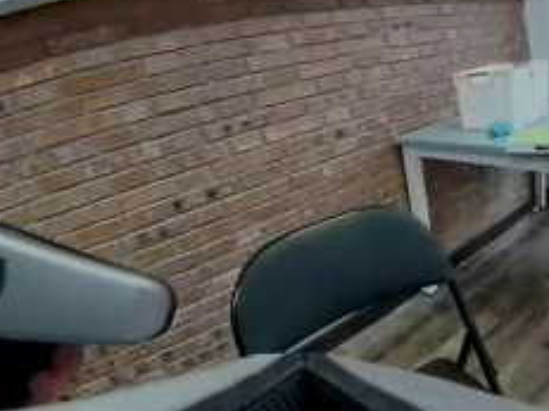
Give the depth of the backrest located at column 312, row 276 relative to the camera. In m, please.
0.622
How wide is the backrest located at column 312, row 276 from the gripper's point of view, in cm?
17.5
